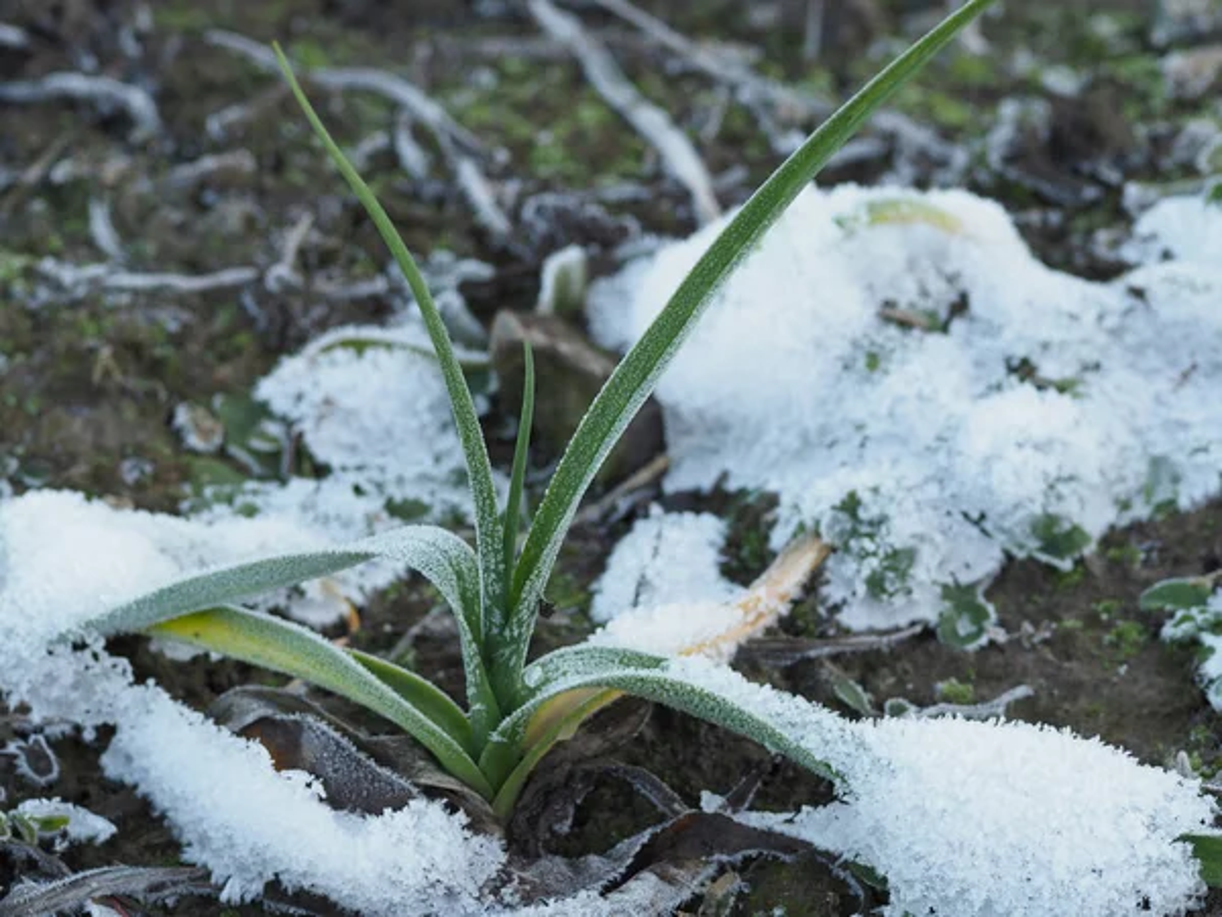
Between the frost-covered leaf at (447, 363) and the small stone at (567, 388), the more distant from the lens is the small stone.
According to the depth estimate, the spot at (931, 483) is 605 mm from the camera.
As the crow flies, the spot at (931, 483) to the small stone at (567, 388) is 125 mm.
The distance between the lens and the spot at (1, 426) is 665 mm.
